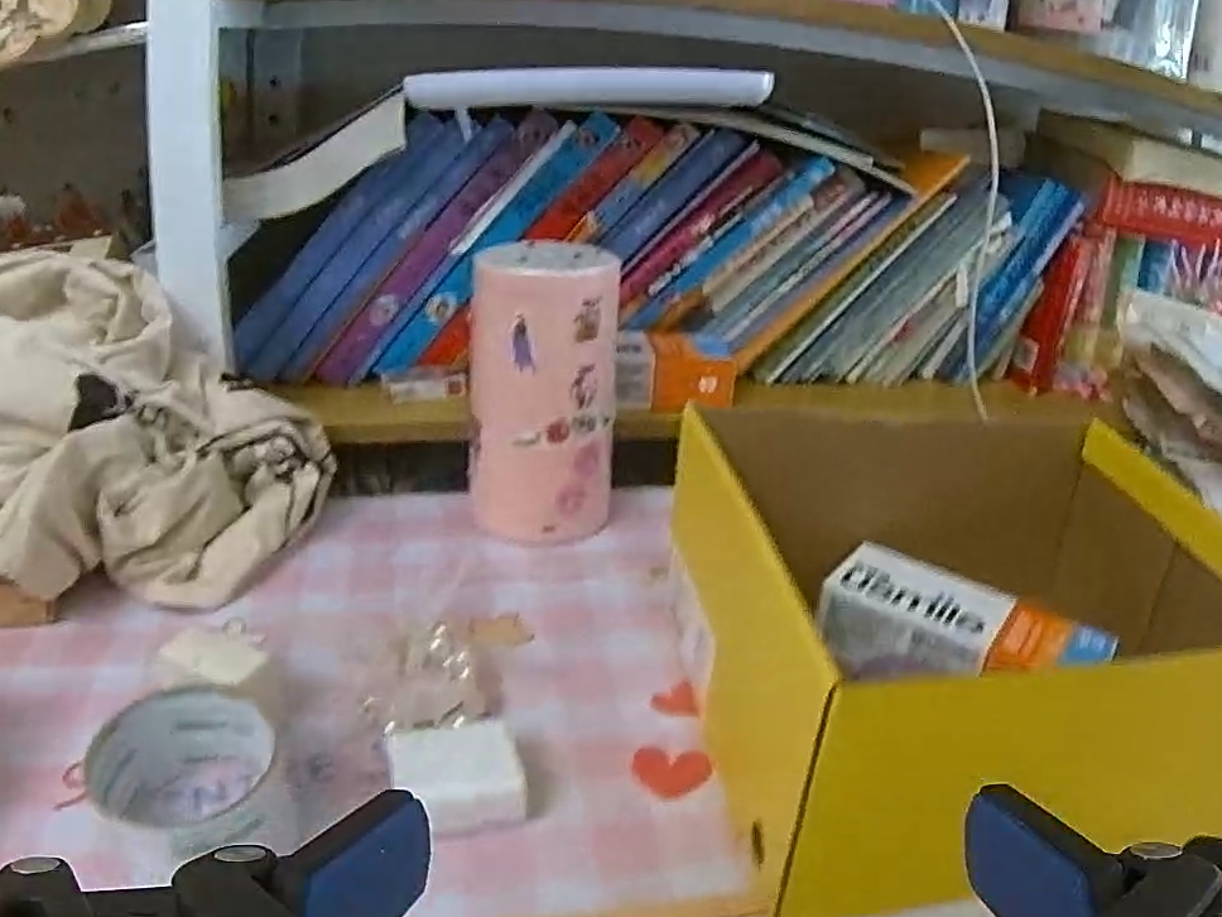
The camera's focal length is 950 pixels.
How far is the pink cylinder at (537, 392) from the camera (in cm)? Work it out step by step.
Real size ≈ 8.4 cm
Opposite edges: (468, 391), (617, 394)
Size in pixels = √((617 − 468)² + (394 − 391)²) = 149 px
Distance from the camera = focal length × real size ÷ size in pixels = 950 × 8.4 ÷ 149 = 53.6 cm
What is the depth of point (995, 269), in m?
0.703
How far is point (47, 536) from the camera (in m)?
0.394
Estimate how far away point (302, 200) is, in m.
0.516
